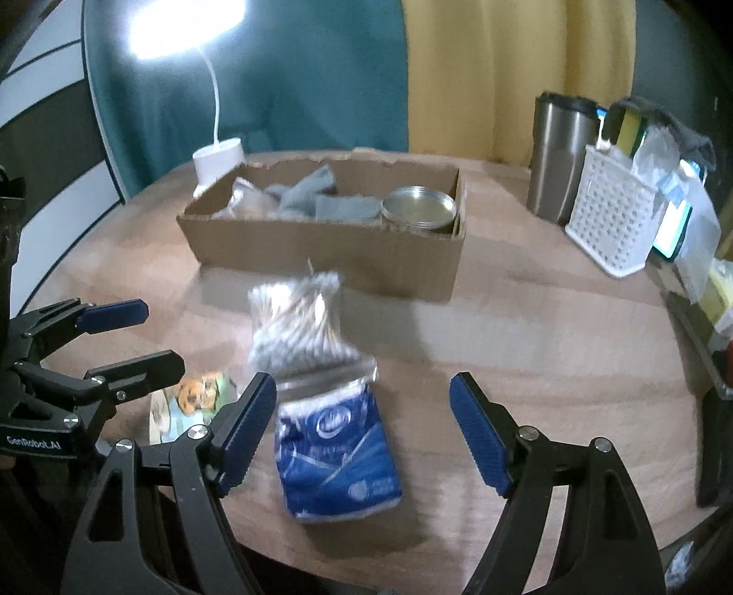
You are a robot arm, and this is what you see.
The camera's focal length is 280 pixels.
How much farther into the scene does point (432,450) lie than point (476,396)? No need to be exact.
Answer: About 0.05 m
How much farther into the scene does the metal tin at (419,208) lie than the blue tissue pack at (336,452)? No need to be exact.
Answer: About 0.07 m
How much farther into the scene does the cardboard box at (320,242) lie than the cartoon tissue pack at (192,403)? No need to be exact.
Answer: About 0.06 m
